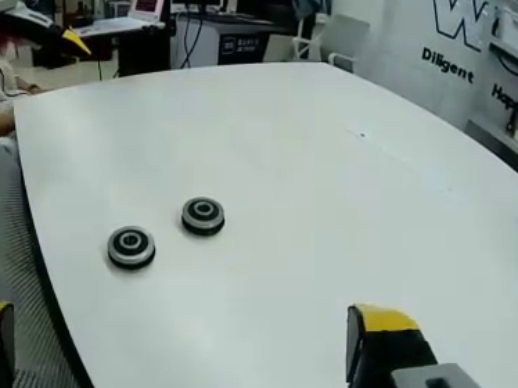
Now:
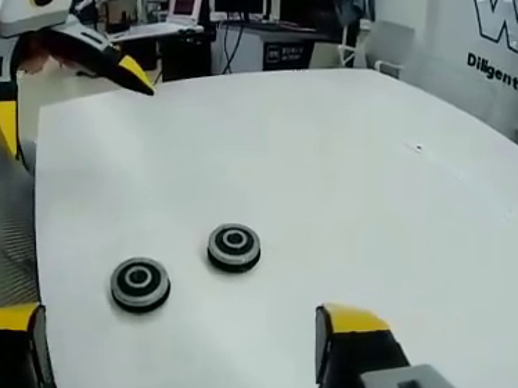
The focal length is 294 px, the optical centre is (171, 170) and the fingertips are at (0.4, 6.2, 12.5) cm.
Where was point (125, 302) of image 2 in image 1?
[120, 261]
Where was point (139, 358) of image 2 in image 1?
[136, 304]
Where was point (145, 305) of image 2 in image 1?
[136, 263]
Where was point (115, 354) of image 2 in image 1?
[117, 302]
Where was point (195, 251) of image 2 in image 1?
[171, 218]
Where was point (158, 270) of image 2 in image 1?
[146, 235]
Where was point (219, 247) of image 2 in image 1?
[191, 215]
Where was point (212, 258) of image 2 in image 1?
[185, 223]
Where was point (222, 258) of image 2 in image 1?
[193, 223]
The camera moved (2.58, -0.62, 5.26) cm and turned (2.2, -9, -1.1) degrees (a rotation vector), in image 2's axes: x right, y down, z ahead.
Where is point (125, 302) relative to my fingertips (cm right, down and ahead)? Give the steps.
Match in image 1: (120, 261)
Lens distortion: large, but it mostly cancels out here
With the camera's turn undone = (120, 261) rotated by (-2.2, 9, 1.1) degrees = (165, 271)
Shift in x = 165 − 125 = 40 px
Pixels from centre = 165 − 171 = -6 px
Depth = (focal length × move right − pixels from centre × move ahead) / shift = (294 × 2.58 − (-6) × 5.26) / 40 = (758.52 − (-31.56)) / 40 = 790.08 / 40 = 19.8 cm
Right of the camera ≈ -3.4 cm
Down from the camera ≈ 9.7 cm
Offset = (right, down, depth) − fingertips = (-3.4, 9.7, 19.8) − (0.4, 6.2, 12.5) = (-3.8, 3.5, 7.3) cm
Between the fingers? no
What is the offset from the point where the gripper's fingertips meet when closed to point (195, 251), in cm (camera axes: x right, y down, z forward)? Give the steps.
Match in image 1: (171, 218)
Lens distortion: small
With the camera's turn undone = (171, 218) rotated by (-2.2, 9, 1.1) degrees = (217, 231)
Shift in x = 217 − 195 = 22 px
Pixels from centre = 217 − 171 = 46 px
Depth = (focal length × move right − pixels from centre × move ahead) / shift = (294 × 2.58 − 46 × 5.26) / 22 = (758.52 − 241.96) / 22 = 516.56 / 22 = 23.5 cm
Right of the camera ≈ 2.0 cm
Down from the camera ≈ 6.7 cm
Offset = (right, down, depth) − fingertips = (2.0, 6.7, 23.5) − (0.4, 6.2, 12.5) = (1.6, 0.5, 11.0) cm
Between the fingers? no
